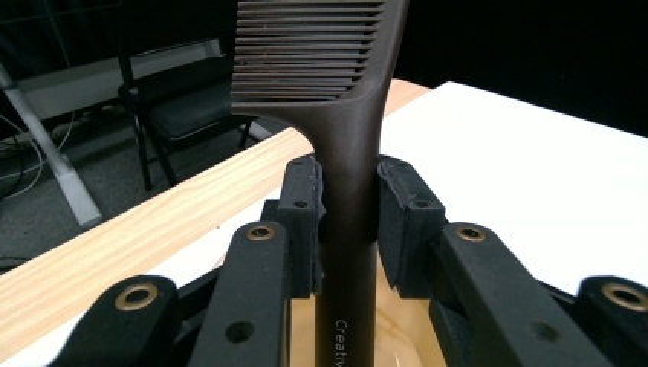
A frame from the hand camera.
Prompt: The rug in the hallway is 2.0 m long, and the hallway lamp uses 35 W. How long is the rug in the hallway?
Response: The hallway rug is 2.0 m long.

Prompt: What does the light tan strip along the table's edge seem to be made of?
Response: Wood, or something wood-like.

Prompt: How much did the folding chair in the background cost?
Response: Can't tell from the photo.

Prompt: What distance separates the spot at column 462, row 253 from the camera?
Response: 6.7 cm

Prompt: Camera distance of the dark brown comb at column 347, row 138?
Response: 9.7 cm

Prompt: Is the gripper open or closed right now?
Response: It is closed around the handle of a dark comb.

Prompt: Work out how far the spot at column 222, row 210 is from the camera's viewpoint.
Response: 30.7 cm

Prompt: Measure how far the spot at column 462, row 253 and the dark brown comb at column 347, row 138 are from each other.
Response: 4.6 cm

